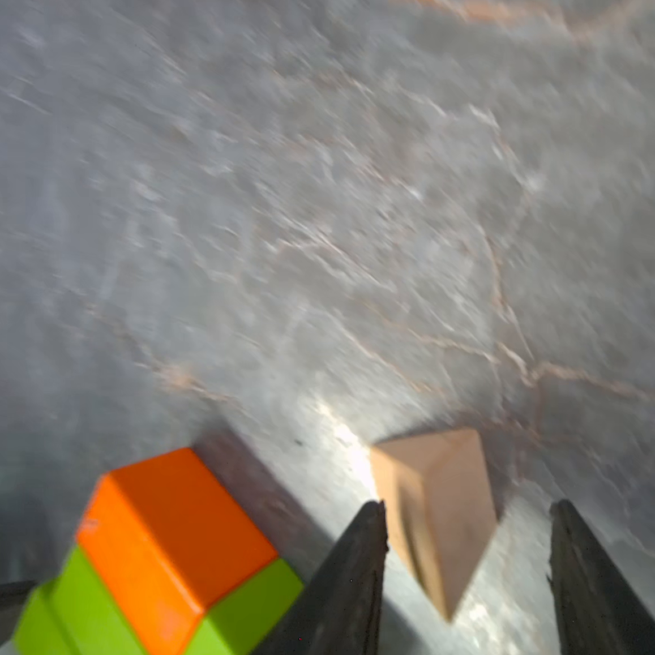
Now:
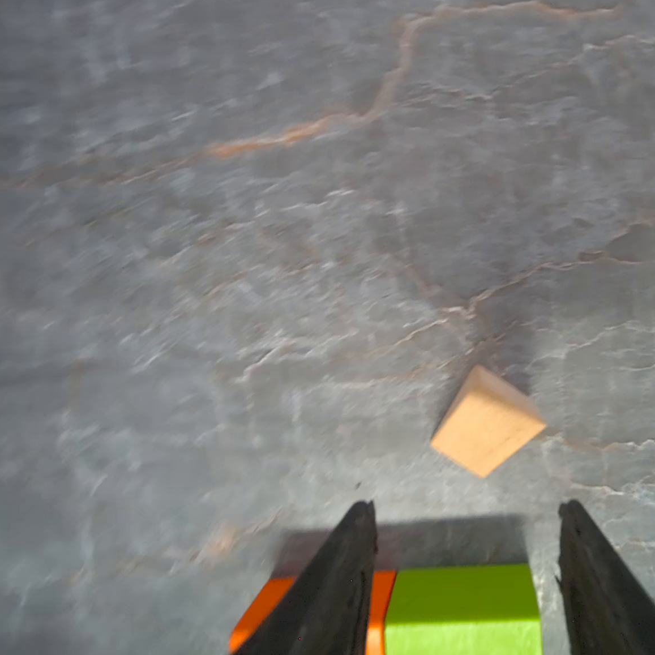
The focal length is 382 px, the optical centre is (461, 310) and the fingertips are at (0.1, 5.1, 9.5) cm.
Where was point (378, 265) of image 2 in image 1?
[465, 234]
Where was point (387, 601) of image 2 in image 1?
[239, 582]
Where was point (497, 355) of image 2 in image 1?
[525, 455]
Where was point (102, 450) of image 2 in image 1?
[152, 220]
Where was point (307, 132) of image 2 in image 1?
[492, 15]
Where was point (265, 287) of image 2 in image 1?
[343, 172]
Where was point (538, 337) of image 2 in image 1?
[595, 484]
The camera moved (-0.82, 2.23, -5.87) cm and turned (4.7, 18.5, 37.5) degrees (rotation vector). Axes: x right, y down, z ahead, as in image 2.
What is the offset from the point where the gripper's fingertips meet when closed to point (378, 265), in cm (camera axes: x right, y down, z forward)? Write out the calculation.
Same point in image 1: (465, 234)
Lens distortion: small
Without the rotation = (465, 234) rotated by (-4.7, -18.5, -37.5) degrees = (306, 315)
Shift in x = 306 − 378 = -72 px
Pixels from centre = 306 − 461 = -155 px
Depth = (focal length × move right − pixels from centre × move ahead) / shift = (382 × (-0.82) − (-155) × (-5.87)) / (-72) = (-313.24 − 909.85) / (-72) = -1223.09 / (-72) = 17.0 cm
Right of the camera = (x − centre x) × depth / focal length = (378 − 461) × 17.0 / 382 = -3.7 cm
Down from the camera = (y − centre y) × depth / focal length = (265 − 310) × 17.0 / 382 = -2.0 cm
From the fingertips = (right, down, depth) − fingertips = (-3.7, -2.0, 17.0) − (0.1, 5.1, 9.5) = (-3.8, -7.1, 7.5) cm
If I closed now, would that point be between the fingertips? no
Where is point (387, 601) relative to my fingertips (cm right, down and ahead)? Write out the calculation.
Same point in image 1: (239, 582)
Lens distortion: small
Without the rotation = (239, 582) rotated by (-4.7, -18.5, -37.5) degrees = (330, 839)
Shift in y = 839 − 601 = 238 px
Pixels from centre = 839 − 310 = 529 px
Depth = (focal length × move down − pixels from centre × move ahead) / shift = (382 × 2.23 − 529 × (-5.87)) / 238 = (851.86 − (-3105.23)) / 238 = 3957.09 / 238 = 16.6 cm
Right of the camera ≈ -3.2 cm
Down from the camera ≈ 11.8 cm
From the fingertips = (right, down, depth) − fingertips = (-3.2, 11.8, 16.6) − (0.1, 5.1, 9.5) = (-3.3, 6.7, 7.1) cm
If I closed now, would that point be between the fingertips? no
